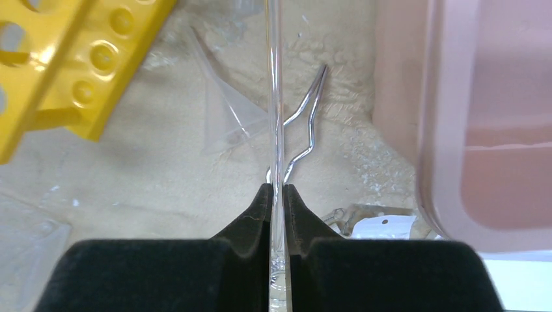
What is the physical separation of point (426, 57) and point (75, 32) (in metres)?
0.167

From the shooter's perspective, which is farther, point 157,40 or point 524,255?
point 524,255

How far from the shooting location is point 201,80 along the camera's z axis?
0.768 ft

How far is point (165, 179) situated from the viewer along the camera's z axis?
0.840 feet

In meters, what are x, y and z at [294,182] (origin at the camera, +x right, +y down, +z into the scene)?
(0.012, 0.020, 0.259)

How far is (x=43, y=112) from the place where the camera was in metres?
0.192

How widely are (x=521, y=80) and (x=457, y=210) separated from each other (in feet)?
0.664

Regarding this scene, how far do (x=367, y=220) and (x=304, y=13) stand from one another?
0.606 feet

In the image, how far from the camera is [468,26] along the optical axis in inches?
3.62

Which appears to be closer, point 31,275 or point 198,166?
point 198,166

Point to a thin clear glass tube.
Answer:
(273,97)

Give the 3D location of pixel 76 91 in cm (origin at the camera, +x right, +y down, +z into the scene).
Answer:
(-16.2, -5.4, 22.1)

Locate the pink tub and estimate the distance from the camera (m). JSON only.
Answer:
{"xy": [455, 117], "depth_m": 0.100}

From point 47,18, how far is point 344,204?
0.243 meters

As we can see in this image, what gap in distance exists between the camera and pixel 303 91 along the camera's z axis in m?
0.238

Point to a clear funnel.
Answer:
[224, 124]

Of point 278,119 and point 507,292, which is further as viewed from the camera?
point 507,292

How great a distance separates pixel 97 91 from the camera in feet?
0.726

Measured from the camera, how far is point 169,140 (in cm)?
24.7

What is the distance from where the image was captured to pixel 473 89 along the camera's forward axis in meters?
0.236
